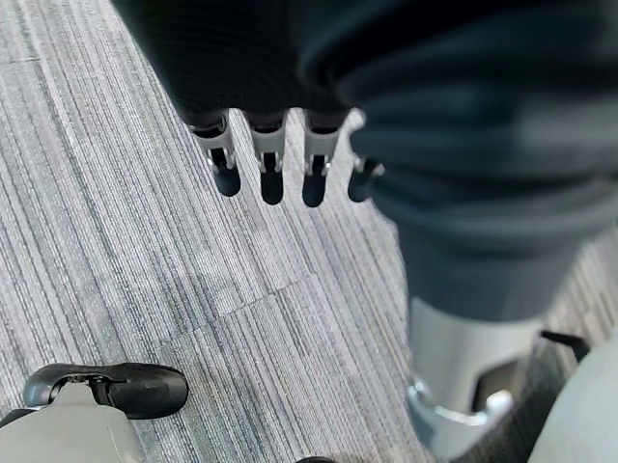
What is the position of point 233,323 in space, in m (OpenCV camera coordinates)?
(-0.122, 0.110, 0.446)

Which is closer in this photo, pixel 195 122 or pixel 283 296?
pixel 195 122

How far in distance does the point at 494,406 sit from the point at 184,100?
12.0cm

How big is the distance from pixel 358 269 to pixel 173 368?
32.1 centimetres

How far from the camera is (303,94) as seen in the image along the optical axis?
74 millimetres

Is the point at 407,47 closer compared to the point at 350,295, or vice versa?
the point at 407,47

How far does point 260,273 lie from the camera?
469mm

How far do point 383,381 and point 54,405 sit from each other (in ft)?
1.440

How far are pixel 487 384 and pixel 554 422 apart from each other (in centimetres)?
58.7

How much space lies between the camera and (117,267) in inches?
15.91

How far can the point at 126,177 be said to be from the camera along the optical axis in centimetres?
42.4

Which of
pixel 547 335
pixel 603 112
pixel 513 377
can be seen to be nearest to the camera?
pixel 603 112

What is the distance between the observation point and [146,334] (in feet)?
1.325

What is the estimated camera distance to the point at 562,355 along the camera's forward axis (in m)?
0.723

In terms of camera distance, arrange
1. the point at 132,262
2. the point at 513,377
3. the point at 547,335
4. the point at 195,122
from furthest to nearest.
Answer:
1. the point at 547,335
2. the point at 132,262
3. the point at 195,122
4. the point at 513,377

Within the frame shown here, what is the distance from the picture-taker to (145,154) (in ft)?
1.434

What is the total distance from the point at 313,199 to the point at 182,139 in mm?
377

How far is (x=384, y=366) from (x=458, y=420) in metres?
0.466

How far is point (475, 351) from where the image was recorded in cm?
6.8

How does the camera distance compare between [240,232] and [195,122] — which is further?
[240,232]

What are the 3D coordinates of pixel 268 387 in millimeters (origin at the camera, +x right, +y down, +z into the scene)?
(-70, 206, 450)

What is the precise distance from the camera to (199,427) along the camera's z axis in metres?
0.410

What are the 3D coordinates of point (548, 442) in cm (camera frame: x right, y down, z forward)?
(36.2, 30.1, 46.7)
